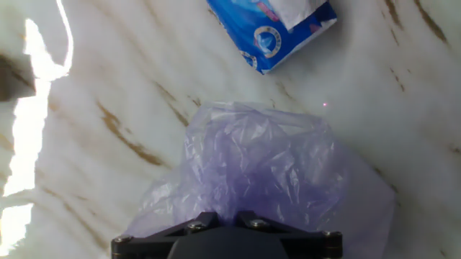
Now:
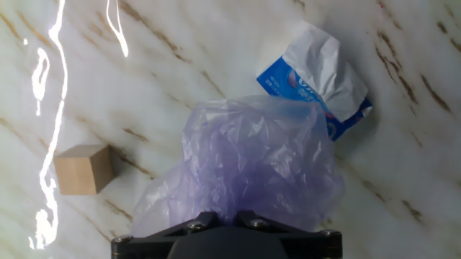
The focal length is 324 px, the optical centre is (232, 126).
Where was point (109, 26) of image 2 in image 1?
out of view
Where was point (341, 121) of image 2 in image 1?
[290, 27]
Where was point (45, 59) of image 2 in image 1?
out of view
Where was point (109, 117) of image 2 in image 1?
[6, 19]
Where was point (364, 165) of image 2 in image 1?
[325, 110]
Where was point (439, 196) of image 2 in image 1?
[423, 163]
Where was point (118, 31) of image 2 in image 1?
out of view
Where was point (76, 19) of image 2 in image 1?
out of view
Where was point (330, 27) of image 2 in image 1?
out of view
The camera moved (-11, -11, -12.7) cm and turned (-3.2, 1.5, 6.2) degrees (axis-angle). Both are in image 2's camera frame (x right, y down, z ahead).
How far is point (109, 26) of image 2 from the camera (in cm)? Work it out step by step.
In image 1: out of view, so can't triangulate
Depth ≈ 47.6 cm
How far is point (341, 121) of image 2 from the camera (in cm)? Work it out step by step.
In image 1: (290, 27)
Lens distortion: small
With the camera's turn undone = (290, 27) rotated by (3.2, -1.5, -6.2) degrees = (270, 2)
Shift in y = 2 - 121 = -119 px
Pixels from centre = 2 - 126 = -124 px
Depth = (focal length * move down - pixels from centre * move ahead) / shift = (324 * (-11) - (-124) * (-12.7)) / (-119) = (-3564 - 1574.8) / (-119) = -5138.8 / (-119) = 43.2 cm
